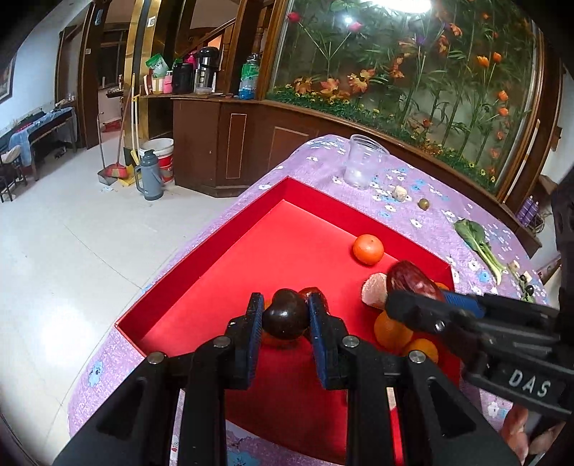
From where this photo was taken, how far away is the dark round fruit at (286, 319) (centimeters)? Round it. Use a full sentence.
The z-distance from the camera to the dark round fruit at (286, 319) is 10 centimeters.
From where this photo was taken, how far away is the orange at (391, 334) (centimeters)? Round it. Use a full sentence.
The z-distance from the camera to the orange at (391, 334) is 15 centimeters.
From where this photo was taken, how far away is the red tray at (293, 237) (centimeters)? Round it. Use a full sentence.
The z-distance from the camera to the red tray at (293, 237) is 23 centimeters.
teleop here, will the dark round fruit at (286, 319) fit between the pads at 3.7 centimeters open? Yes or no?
yes
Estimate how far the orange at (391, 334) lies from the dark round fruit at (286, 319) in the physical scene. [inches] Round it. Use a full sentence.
Measured in 3D, the distance from the dark round fruit at (286, 319) to the orange at (391, 334) is 4 inches.
